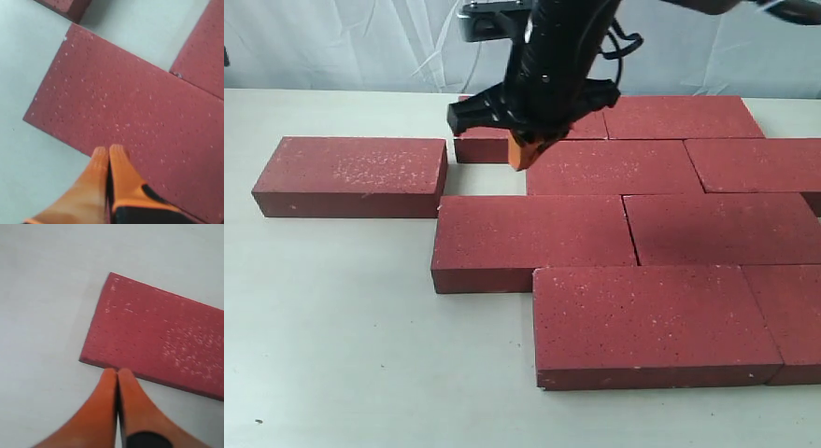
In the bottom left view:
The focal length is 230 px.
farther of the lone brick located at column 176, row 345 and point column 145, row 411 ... the lone brick located at column 176, row 345
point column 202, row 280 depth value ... 393 millimeters
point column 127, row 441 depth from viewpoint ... 62 millimeters
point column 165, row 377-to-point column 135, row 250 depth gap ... 86 millimeters
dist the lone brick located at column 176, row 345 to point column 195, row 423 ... 121 millimeters
